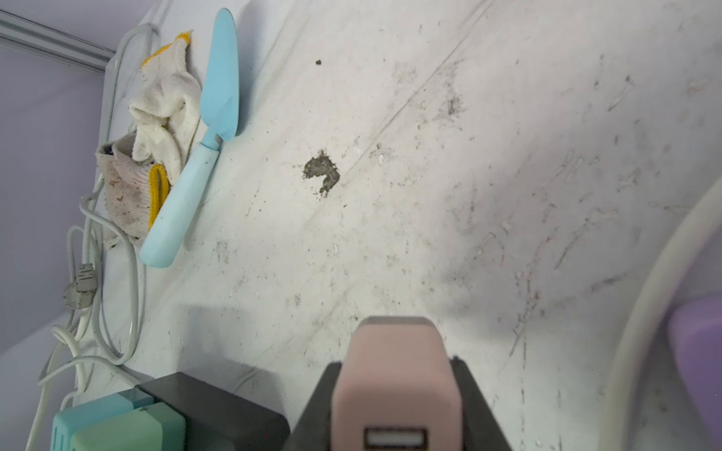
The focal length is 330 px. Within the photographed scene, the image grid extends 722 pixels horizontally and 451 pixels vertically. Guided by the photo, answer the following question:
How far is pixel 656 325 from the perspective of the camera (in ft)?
0.301

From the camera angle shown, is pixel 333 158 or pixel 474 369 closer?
pixel 474 369

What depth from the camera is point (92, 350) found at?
481 mm

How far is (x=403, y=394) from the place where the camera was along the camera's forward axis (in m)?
0.068

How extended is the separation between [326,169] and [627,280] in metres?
0.151

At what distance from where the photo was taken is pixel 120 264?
1.444 feet

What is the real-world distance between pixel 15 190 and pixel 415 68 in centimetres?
64.4

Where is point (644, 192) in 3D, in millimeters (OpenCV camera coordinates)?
(91, -10, 97)

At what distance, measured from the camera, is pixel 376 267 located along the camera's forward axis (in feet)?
0.558

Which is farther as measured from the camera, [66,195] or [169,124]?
[66,195]

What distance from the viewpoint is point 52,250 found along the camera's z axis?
0.556 metres

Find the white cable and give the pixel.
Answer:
(642,311)

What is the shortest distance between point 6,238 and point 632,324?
28.31 inches

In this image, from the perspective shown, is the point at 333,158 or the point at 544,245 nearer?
the point at 544,245

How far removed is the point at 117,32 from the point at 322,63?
0.538 metres

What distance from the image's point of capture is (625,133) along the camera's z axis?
100mm

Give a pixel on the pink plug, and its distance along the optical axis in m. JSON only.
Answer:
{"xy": [399, 393], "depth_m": 0.068}

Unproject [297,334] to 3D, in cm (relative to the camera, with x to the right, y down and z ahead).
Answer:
(-3.6, 5.9, 20.9)

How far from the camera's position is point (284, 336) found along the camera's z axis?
0.711 feet
